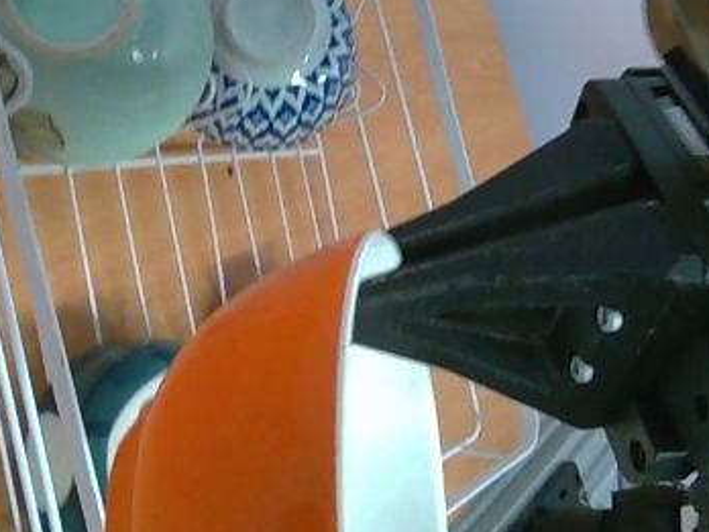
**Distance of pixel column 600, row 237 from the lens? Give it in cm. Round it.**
About 18cm.

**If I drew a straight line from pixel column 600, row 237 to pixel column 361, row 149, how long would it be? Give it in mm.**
About 434mm.

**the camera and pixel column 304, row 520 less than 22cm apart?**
Yes.

